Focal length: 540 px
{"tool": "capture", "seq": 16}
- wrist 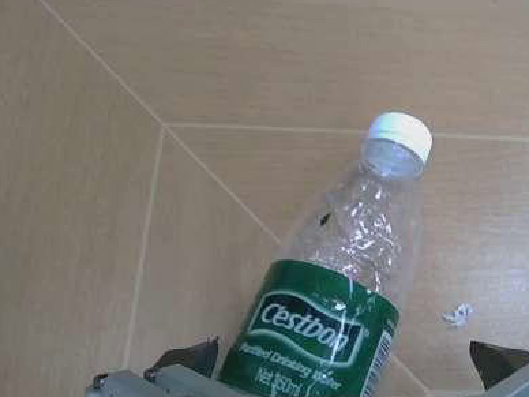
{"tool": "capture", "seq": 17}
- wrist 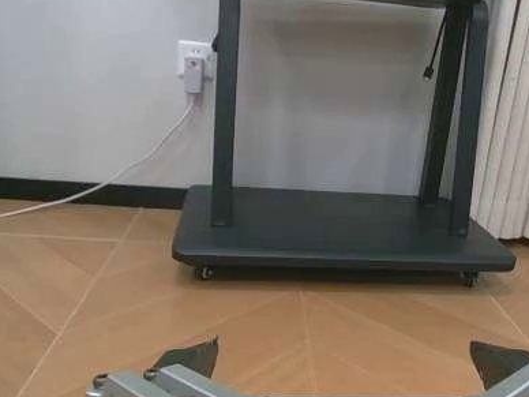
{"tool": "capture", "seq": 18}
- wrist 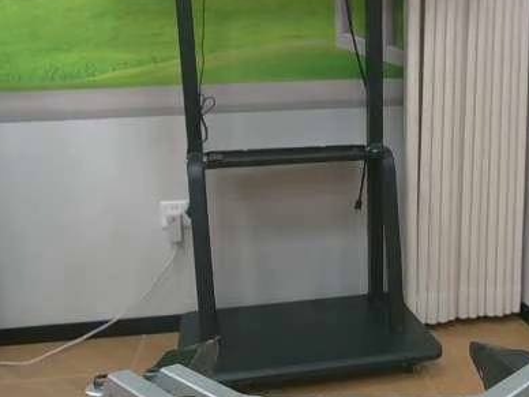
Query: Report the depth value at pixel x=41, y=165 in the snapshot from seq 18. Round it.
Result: Maybe 165 centimeters.
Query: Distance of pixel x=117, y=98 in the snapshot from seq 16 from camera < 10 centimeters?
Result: no
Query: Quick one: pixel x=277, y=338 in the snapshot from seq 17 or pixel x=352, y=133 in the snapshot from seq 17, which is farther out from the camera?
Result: Pixel x=352, y=133 in the snapshot from seq 17 is the farther one.
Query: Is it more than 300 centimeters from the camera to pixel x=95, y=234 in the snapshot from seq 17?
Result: no
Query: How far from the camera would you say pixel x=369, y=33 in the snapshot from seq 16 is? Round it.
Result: 33 centimeters or so.
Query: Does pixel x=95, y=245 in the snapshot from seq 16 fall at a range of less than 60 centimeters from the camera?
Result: yes
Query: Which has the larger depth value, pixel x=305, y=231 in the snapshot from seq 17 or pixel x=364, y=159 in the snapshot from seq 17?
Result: Pixel x=364, y=159 in the snapshot from seq 17 lies farther out.
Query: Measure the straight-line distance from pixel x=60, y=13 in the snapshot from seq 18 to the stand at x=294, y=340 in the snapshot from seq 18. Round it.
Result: The distance is about 112 centimeters.
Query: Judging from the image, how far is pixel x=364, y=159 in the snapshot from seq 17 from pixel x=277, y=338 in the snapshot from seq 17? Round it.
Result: Best guess: 70 centimeters.
